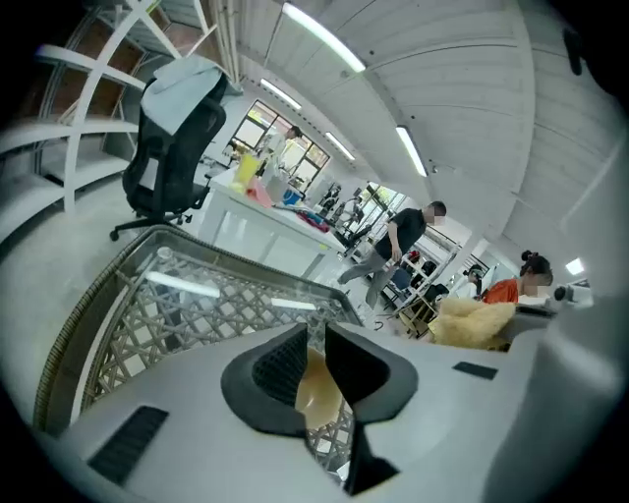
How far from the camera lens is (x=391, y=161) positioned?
10.736ft

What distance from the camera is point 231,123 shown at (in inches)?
122.95

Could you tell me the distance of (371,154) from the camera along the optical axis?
11.961 feet

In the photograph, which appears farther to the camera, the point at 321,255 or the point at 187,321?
the point at 321,255

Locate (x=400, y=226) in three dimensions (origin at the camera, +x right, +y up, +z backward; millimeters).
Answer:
(927, 263, -1464)

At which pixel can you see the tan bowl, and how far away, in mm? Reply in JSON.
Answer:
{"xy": [317, 388], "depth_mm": 171}

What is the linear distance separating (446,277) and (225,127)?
681.6 centimetres

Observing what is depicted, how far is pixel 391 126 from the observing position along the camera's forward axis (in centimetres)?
211.5

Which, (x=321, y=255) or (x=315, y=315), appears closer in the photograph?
(x=315, y=315)

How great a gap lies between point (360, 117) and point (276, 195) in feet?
11.247

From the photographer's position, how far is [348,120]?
2.815 m

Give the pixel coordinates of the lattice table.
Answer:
(88, 294)

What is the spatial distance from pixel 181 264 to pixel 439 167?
3.730m

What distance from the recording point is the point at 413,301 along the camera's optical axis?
2500 millimetres

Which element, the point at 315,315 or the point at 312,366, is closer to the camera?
the point at 312,366

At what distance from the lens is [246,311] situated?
0.265 m

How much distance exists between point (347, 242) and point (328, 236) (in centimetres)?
332.6

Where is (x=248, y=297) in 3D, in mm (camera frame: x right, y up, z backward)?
(-144, -101, -296)

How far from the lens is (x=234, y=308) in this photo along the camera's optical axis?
253 millimetres
